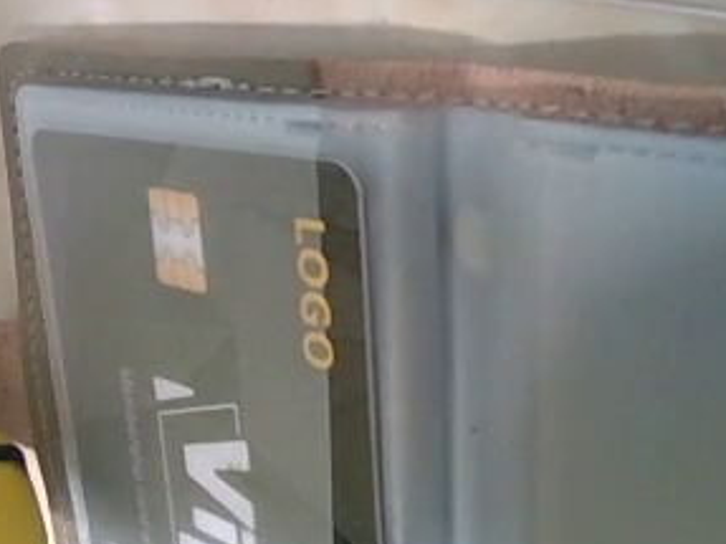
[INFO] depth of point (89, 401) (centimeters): 13
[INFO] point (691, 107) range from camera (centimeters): 8
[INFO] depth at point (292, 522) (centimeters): 11
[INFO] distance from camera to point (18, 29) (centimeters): 14
